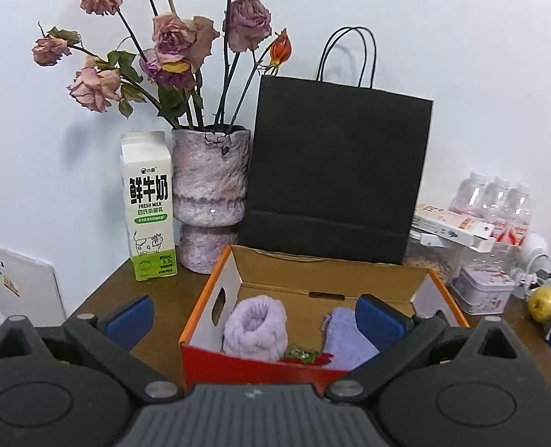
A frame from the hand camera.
The spot at pixel (131, 181) is less than 100cm from camera, true?
(A) Yes (B) No
-> (A)
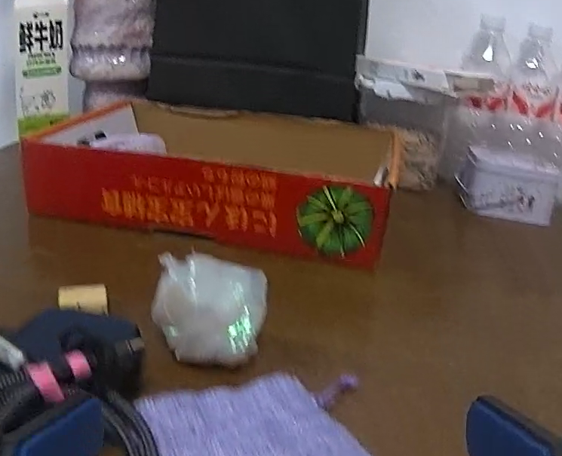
The spot at pixel (511, 205) is less than 30cm from camera, true?
(A) No (B) Yes
-> (A)
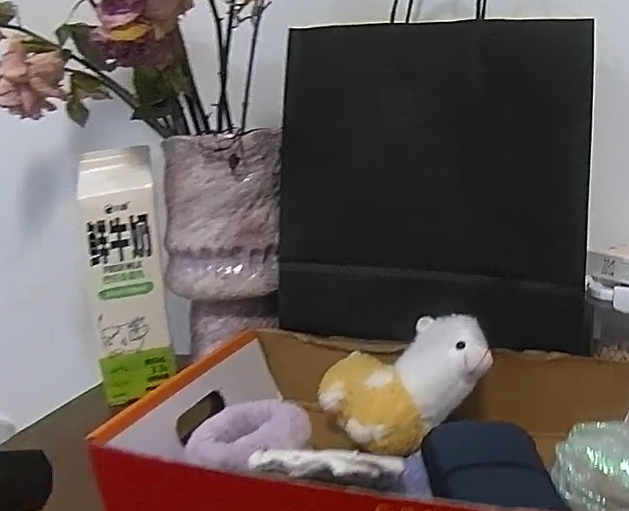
The spot at pixel (12, 78) is less than 30cm from camera, true?
(A) No (B) Yes
-> (A)
